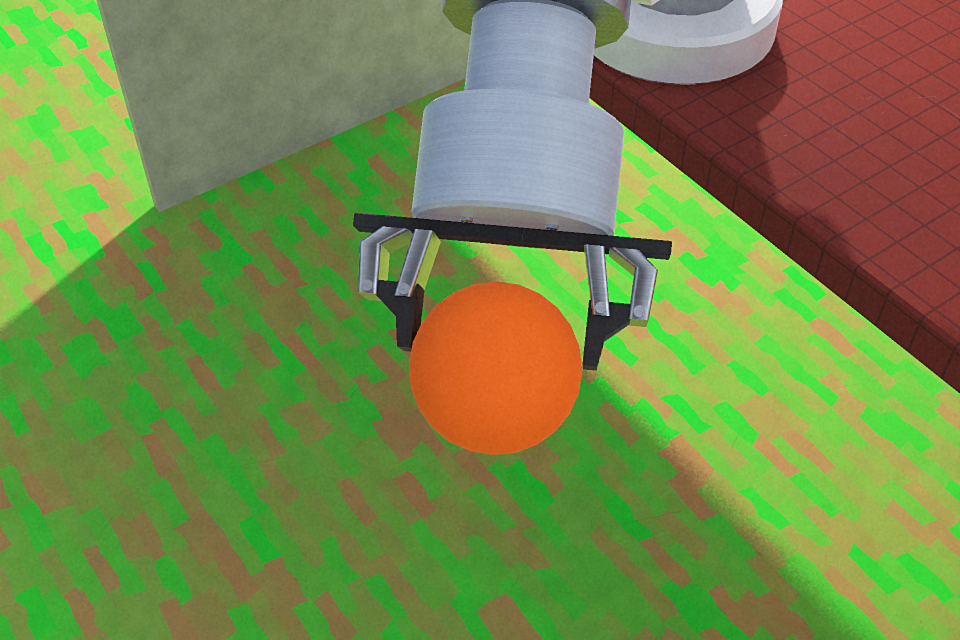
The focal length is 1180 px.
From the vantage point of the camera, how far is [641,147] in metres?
2.126

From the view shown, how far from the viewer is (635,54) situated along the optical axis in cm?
73.4

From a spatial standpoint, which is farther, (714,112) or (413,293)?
(714,112)

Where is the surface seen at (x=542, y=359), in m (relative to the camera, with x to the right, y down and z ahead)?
(0.023, 0.015, 0.445)

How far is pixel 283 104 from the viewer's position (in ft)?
6.667

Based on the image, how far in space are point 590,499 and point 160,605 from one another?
1.921ft

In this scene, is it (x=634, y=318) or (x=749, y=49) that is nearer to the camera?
(x=634, y=318)

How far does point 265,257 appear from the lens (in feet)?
6.376

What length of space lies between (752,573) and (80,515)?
2.974ft

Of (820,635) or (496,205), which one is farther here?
(820,635)

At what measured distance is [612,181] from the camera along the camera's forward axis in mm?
468

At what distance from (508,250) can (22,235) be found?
0.812 m

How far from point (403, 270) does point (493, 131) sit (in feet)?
0.222

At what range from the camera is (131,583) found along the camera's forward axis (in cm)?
154.6

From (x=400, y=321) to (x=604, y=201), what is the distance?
94 millimetres

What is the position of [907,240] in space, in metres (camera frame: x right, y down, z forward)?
(0.236, -0.044, 0.653)

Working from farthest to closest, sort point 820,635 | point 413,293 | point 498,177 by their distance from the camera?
point 820,635 → point 413,293 → point 498,177

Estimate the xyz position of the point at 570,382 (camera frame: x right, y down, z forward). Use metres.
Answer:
(0.035, 0.024, 0.455)

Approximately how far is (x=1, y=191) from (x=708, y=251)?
1214 millimetres

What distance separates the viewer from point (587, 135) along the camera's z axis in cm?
45.5

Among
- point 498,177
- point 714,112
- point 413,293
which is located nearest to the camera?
point 498,177

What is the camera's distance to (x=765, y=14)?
0.736 meters

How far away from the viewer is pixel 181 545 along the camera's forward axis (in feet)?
5.196
